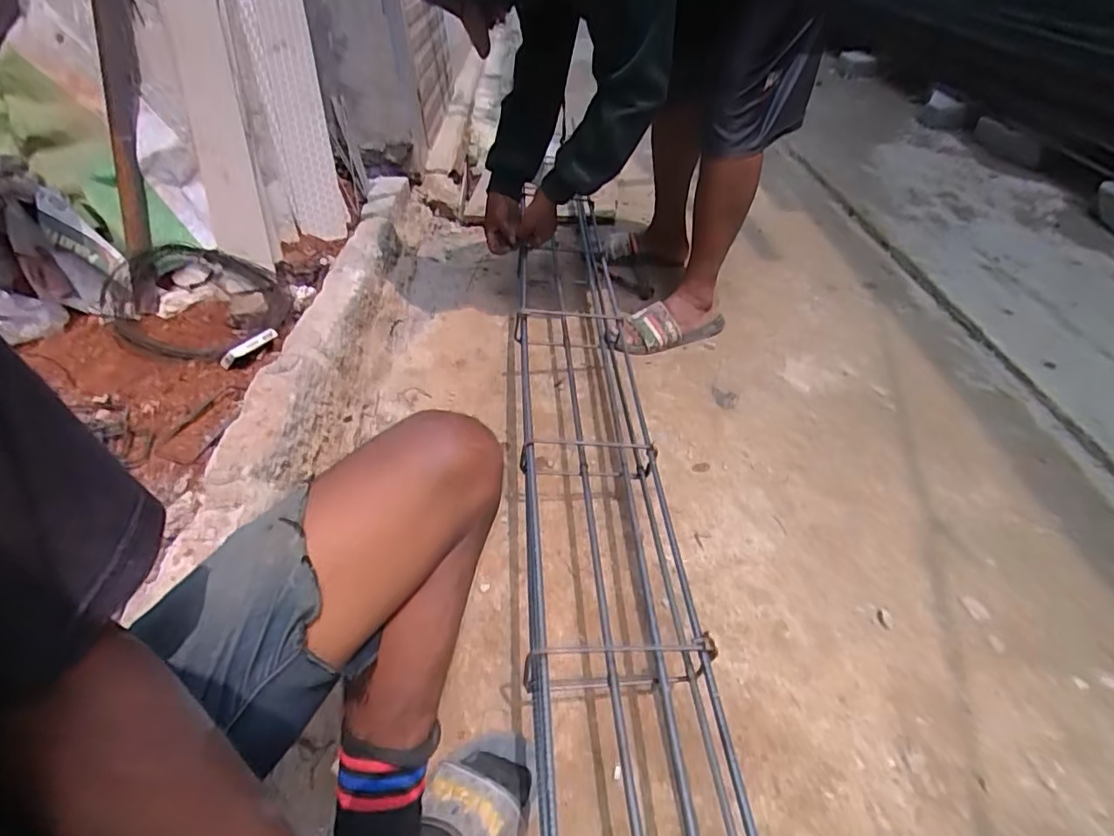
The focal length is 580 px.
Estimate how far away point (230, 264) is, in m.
1.01
